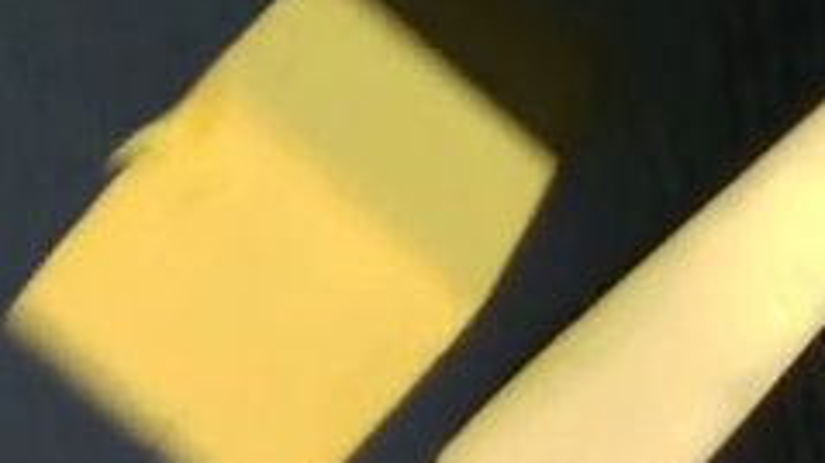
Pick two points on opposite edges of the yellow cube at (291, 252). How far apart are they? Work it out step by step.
Physical span: about 3.9 cm
Opposite edges: (149, 126), (425, 371)
Apparent span = sqrt((425 - 149)^2 + (371 - 126)^2) = 369 px
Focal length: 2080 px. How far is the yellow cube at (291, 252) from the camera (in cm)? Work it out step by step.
Distance = focal length * physical span / apparent span = 2080 * 3.9 / 369 = 22.0 cm
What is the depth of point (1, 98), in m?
0.249
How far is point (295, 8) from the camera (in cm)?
22.9
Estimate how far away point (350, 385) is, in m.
0.220
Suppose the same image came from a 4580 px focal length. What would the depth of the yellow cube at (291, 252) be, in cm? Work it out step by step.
Distance = focal length * physical span / apparent span = 4580 * 3.9 / 369 = 48.4 cm
